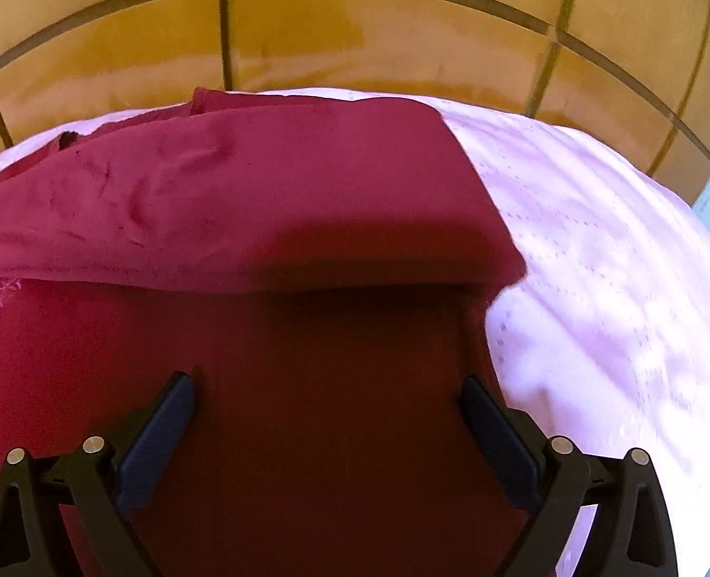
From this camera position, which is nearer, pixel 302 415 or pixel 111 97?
pixel 302 415

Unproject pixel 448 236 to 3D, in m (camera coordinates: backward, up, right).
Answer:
(-0.127, 0.021, 0.039)

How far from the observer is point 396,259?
0.122 m

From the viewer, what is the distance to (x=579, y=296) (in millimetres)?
158

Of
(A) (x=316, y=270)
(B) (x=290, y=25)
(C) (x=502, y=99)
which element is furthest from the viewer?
(C) (x=502, y=99)

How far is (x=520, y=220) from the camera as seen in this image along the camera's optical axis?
19.0 centimetres

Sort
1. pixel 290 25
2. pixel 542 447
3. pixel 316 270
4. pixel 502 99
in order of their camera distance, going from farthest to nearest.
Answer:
pixel 502 99, pixel 290 25, pixel 316 270, pixel 542 447

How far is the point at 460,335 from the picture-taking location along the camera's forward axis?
12.8 centimetres

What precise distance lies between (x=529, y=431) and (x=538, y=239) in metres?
0.145

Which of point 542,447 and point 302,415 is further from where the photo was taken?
point 302,415

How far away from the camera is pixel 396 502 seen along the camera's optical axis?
0.302 ft

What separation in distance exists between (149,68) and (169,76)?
27 millimetres

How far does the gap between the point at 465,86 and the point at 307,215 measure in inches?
12.64

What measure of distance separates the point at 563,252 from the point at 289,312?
0.581 ft

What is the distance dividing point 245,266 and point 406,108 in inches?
5.53

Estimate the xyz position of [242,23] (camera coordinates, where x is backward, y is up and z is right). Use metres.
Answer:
(-0.222, 0.266, -0.107)

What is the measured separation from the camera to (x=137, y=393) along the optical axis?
0.101 m

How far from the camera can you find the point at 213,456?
95 mm

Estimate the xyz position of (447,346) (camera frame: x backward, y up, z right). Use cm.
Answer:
(-12.5, -2.4, 3.8)

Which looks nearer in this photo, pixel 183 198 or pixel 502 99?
pixel 183 198

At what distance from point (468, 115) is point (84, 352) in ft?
1.199

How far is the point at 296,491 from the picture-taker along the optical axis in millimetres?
92

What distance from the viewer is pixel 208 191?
0.131 meters
